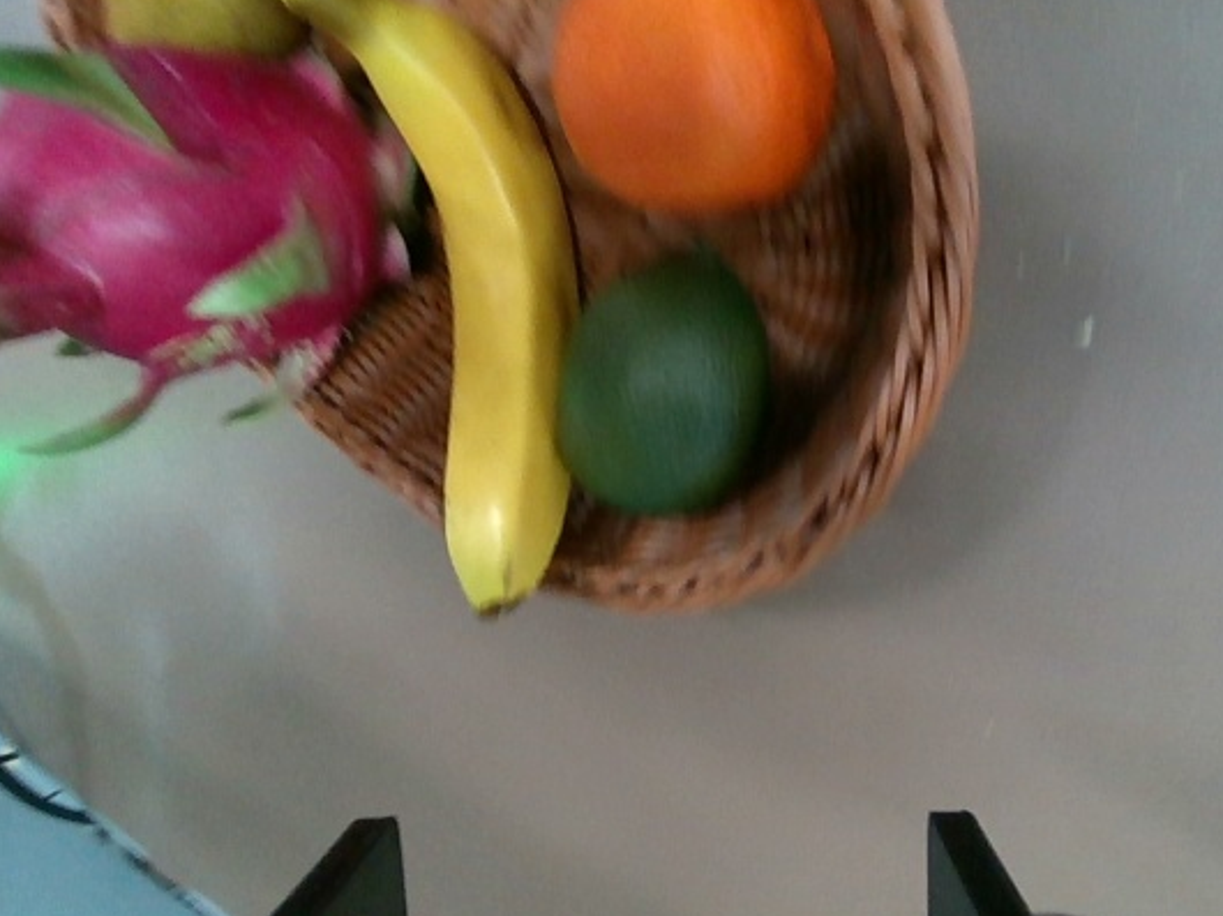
If objects are stored in an array ordered by image column, with index 0 at the left, which gets index 0: the dragon fruit at (181, 171) or the green fruit at (665, 386)? -> the dragon fruit
Which side of the dragon fruit at (181, 171), right or left in the camera view, faces away from the green fruit at (665, 386)? -> left
